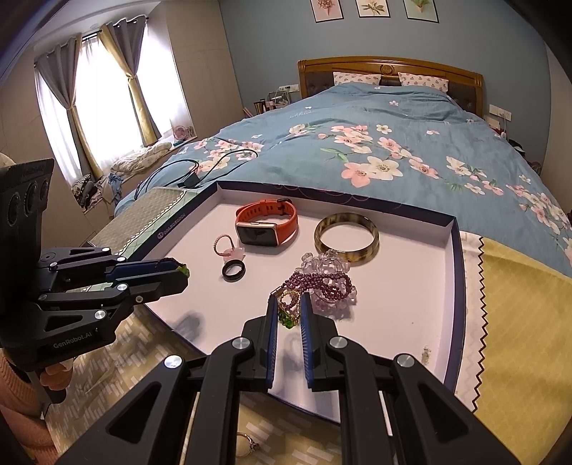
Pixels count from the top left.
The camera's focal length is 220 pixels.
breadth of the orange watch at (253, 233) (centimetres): 6
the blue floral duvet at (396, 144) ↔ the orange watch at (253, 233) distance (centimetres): 61
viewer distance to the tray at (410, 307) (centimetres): 14
